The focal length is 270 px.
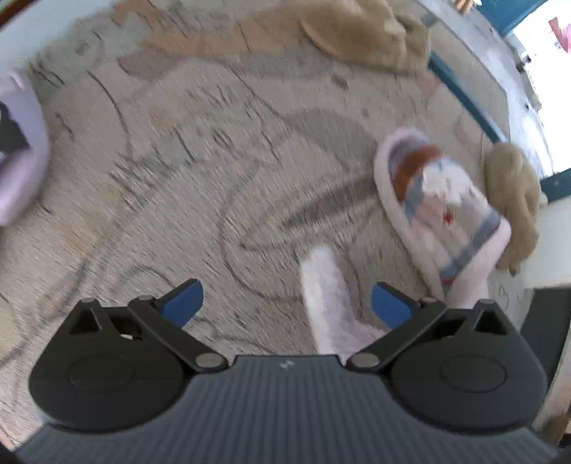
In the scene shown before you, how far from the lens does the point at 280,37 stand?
298 millimetres

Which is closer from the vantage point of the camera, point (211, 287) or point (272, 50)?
point (211, 287)

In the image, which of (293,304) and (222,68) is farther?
(222,68)

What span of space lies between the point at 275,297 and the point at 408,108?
0.318 m

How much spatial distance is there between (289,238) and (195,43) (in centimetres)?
25.9

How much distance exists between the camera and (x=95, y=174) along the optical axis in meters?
0.192

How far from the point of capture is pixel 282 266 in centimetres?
22.5

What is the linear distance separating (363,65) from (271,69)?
0.467 feet

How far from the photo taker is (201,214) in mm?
215

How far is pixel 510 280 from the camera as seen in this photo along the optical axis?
33.3 centimetres

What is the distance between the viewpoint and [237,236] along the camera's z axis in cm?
22.0

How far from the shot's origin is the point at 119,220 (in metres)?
0.191

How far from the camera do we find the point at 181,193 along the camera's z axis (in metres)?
0.214

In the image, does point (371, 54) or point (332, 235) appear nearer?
point (332, 235)

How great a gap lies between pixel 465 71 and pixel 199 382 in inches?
36.38

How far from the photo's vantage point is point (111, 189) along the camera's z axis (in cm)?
19.5

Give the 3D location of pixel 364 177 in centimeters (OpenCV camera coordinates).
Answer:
(8.3, -4.6, 27.5)

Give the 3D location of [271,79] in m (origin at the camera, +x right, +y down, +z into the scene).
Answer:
(-0.018, -0.162, 0.273)

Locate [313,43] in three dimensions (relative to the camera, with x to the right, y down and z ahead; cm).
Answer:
(3.8, -25.2, 31.4)

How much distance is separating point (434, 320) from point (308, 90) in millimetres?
281

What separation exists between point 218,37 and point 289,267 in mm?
289
